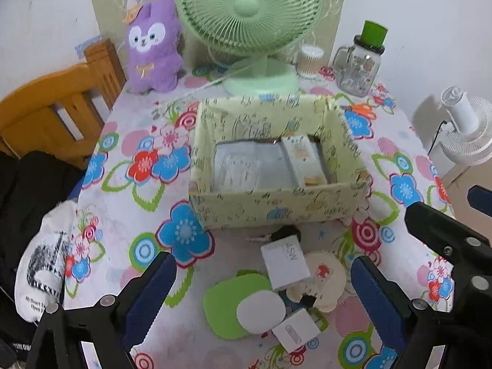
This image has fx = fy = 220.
**Question:** Viewing this image upside down (turned, not mirrored), which side of the green fan is the purple plush on, right or left?
**Answer:** right

**Question:** Ignoring the half of the frame that the purple plush is in, which half remains to look at, left or right?
**Answer:** right

**Question:** Which of the cotton-swab jar or the green fan could a straight wire from the camera reach using the shorter length?
**Answer:** the green fan

